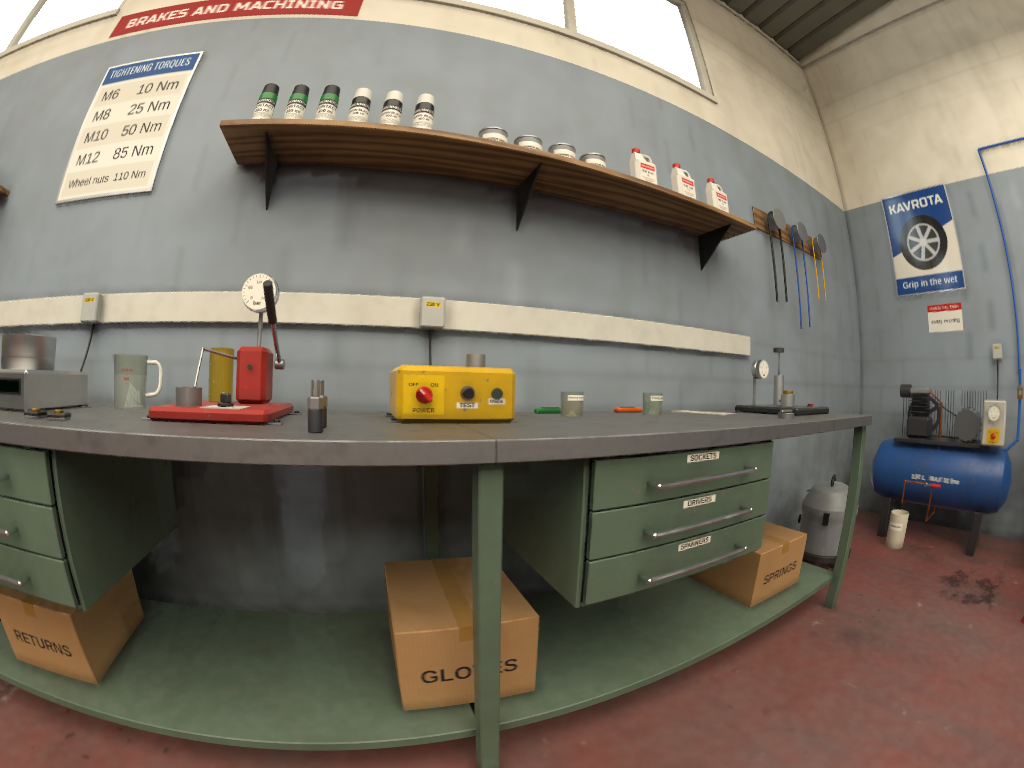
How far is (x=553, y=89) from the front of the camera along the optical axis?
152.1cm

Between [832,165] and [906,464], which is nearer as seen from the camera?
[906,464]

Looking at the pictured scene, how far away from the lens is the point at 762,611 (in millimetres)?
1139

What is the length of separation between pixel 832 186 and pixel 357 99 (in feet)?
11.698

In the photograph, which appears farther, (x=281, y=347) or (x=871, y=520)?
(x=871, y=520)

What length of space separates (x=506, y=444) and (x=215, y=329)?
1068mm

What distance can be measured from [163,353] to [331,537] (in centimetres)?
84.3

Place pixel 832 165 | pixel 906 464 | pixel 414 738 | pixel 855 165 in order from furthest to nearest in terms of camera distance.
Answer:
pixel 832 165
pixel 855 165
pixel 906 464
pixel 414 738

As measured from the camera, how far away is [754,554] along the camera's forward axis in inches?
47.61

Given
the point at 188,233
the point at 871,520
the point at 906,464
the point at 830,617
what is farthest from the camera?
the point at 871,520

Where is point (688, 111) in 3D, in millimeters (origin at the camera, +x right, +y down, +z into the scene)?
(987, -1524, 1824)

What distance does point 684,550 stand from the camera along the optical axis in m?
0.851

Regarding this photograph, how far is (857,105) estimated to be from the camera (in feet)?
6.954

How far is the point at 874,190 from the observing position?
2.201 metres

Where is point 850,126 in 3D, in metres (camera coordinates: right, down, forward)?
(2.961, -2.253, 2.256)

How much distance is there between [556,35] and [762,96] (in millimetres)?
1794

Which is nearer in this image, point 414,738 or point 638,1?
point 414,738

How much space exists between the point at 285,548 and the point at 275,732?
2.190ft

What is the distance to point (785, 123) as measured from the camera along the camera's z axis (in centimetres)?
224.1

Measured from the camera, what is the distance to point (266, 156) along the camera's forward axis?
3.275 ft

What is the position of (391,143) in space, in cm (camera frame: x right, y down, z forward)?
(-37.8, -75.4, 111.2)

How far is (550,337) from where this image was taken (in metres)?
1.506

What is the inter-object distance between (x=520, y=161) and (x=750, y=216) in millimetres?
1531
